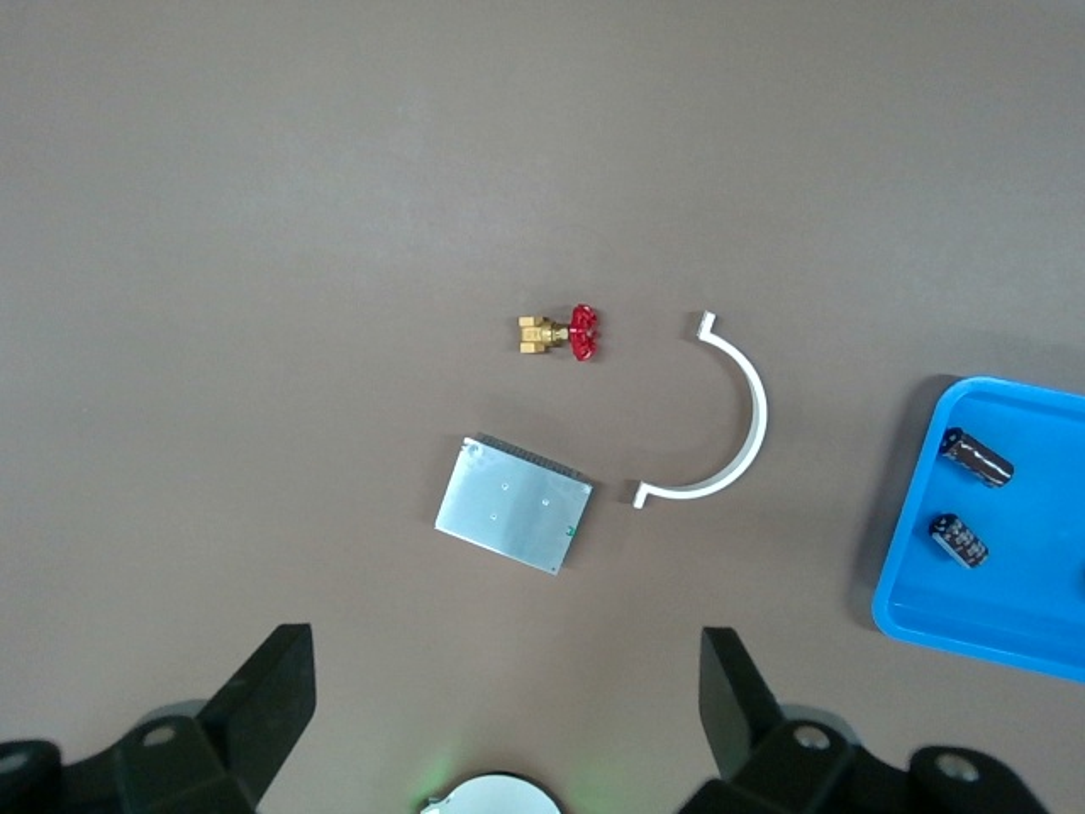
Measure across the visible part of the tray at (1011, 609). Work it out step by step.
Physical size ≈ 26.5 cm
Edges: (974, 657), (1036, 388)
Size in the image = √((1036 - 974)² + (657 - 388)²) = 276 px
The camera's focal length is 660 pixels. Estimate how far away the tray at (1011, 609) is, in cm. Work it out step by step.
Depth = focal length × physical size / size in the image = 660 × 26.5 / 276 = 63.4 cm
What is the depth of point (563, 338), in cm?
61.9
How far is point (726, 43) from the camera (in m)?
0.583
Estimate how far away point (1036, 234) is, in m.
0.587
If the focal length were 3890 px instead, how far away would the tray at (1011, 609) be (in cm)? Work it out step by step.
Depth = focal length × physical size / size in the image = 3890 × 26.5 / 276 = 373.5 cm
